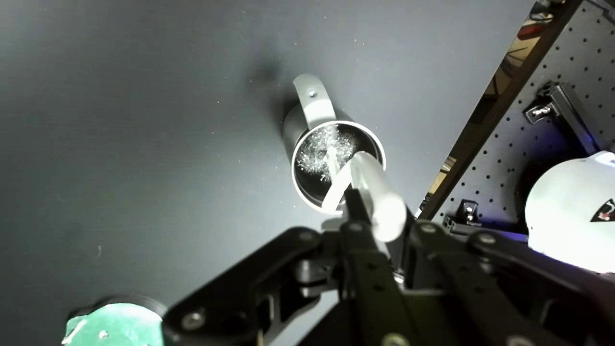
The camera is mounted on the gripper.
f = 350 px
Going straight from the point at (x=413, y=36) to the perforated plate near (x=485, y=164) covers twenty-three centimetres.
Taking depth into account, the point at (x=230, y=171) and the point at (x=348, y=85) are twenty-two centimetres apart.
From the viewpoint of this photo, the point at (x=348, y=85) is fifty-two centimetres away.
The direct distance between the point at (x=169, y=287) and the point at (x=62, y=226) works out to nineteen centimetres.
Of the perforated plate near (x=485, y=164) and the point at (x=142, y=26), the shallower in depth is the point at (x=142, y=26).
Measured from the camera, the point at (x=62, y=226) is fifty-four centimetres away.
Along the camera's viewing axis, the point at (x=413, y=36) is fifty centimetres out.
